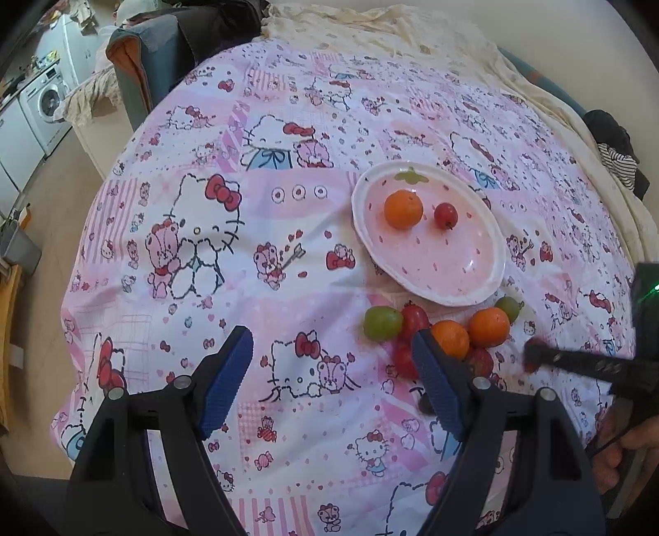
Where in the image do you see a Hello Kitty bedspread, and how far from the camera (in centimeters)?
[247, 206], 23.7 centimeters

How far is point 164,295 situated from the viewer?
191 mm

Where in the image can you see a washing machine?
(45, 99)

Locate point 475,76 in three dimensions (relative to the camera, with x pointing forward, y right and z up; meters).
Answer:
(0.706, 0.599, 0.781)

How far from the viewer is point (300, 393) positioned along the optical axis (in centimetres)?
17.2

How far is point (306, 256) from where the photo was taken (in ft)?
0.77

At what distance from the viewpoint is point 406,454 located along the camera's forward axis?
0.464 ft

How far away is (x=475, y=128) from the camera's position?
408 millimetres

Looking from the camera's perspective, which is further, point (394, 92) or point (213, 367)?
point (394, 92)

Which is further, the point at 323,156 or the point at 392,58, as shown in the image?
the point at 392,58

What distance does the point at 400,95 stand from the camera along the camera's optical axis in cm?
42.6

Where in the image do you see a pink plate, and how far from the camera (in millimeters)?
[474,291], 235 millimeters

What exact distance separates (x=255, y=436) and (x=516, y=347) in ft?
0.89

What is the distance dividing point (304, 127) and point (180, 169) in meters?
0.18

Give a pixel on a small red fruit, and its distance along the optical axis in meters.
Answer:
(446, 215), 0.270 meters

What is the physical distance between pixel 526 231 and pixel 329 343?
322 millimetres

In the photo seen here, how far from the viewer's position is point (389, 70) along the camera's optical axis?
51.4 centimetres

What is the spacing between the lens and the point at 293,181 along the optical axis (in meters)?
0.26

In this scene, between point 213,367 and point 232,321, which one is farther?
point 232,321

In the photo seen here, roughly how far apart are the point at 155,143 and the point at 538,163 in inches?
28.41

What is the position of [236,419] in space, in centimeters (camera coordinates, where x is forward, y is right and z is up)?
(15.3, -7.1, -11.5)
